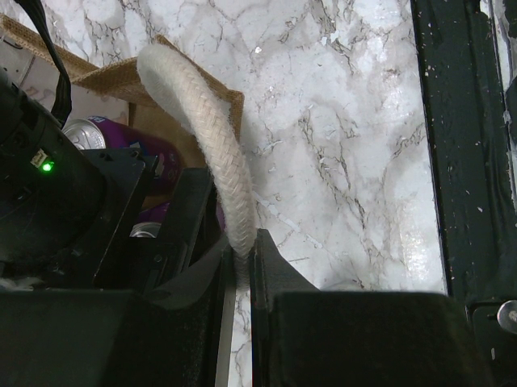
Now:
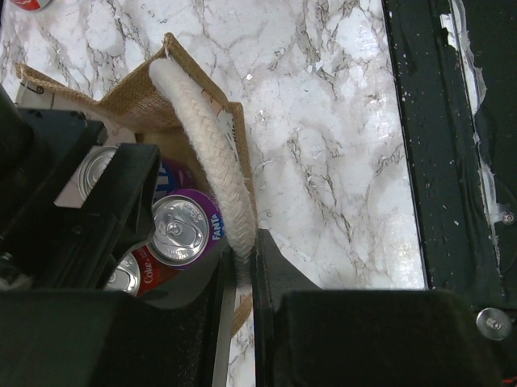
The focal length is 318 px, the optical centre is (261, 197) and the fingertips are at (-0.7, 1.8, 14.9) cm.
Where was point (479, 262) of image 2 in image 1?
[503, 251]
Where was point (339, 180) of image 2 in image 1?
[354, 162]
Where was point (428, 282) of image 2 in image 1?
[447, 272]
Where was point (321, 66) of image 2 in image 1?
[336, 38]
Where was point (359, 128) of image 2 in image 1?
[376, 106]
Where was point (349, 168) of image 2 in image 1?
[364, 149]
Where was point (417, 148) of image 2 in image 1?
[439, 128]
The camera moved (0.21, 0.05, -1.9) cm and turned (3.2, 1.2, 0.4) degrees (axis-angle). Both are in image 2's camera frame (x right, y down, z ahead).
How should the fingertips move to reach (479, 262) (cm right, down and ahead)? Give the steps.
Same point in image 1: (503, 251)
Lens distortion: small
Corrected for the turn = (503, 251) rotated by (-3.2, -1.2, -0.4) degrees = (496, 267)
Disparity in x = 496 - 479 = 17 px
Pixels from centre = 496 - 261 = 235 px
Depth = (focal length * move right - pixels from centre * move ahead) / disparity = (318 * 0.21 - 235 * (-1.9)) / 17 = (66.78 - (-446.5)) / 17 = 513.28 / 17 = 30.2 cm
Right of the camera: about 21.0 cm
Down from the camera: about 6.2 cm
From the fingertips = (right, down, depth) - fingertips = (21.0, 6.2, 30.2) - (-0.7, 1.8, 14.9) = (21.7, 4.4, 15.3) cm
Between the fingers? no
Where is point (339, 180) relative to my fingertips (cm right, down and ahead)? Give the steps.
Same point in image 1: (354, 162)
Lens distortion: small
Corrected for the turn = (354, 162) rotated by (-3.2, -1.2, -0.4) degrees = (346, 179)
Disparity in x = 346 - 339 = 7 px, too small to triangulate
Estimated depth: about 33.1 cm
Right of the camera = (x - centre x) * depth / focal length = (339 - 261) * 33.1 / 318 = 8.1 cm
Down from the camera = (y - centre y) * depth / focal length = (180 - 197) * 33.1 / 318 = -1.8 cm
From the fingertips = (right, down, depth) - fingertips = (8.1, -1.8, 33.1) - (-0.7, 1.8, 14.9) = (8.8, -3.6, 18.2) cm
Between the fingers? no
